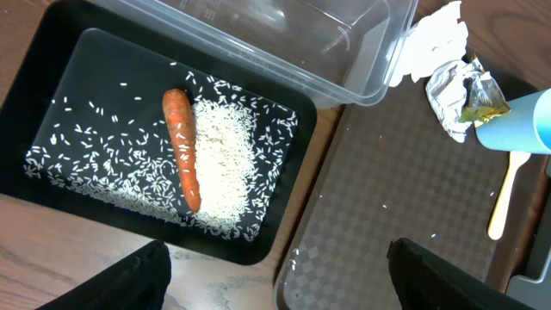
Scanning the image from right to left, is the cup passed before the carrot?
yes

Which would survive longer if the image were gradually cropped from the right: the cup or the carrot?
the carrot

